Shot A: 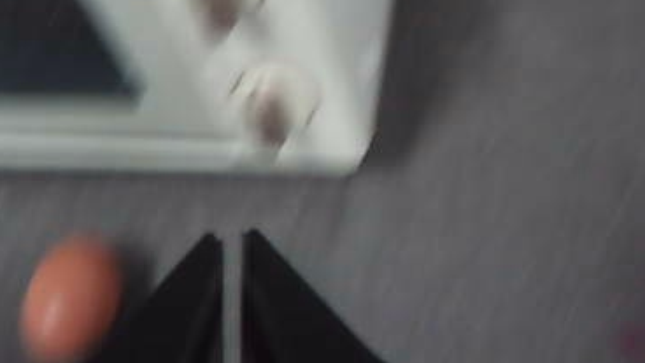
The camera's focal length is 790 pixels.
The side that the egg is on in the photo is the left.
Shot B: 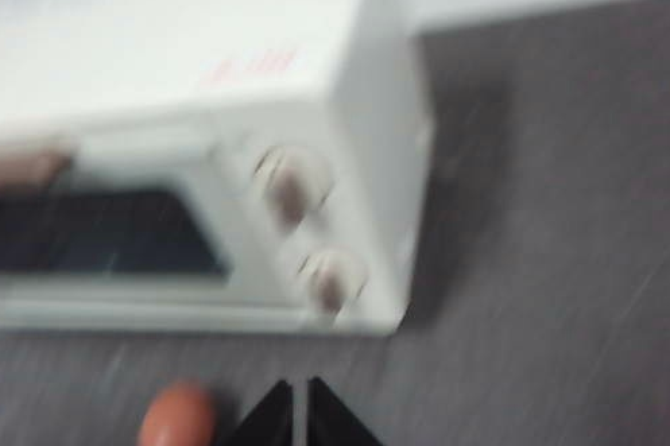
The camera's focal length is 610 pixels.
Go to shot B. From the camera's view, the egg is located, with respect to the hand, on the left.
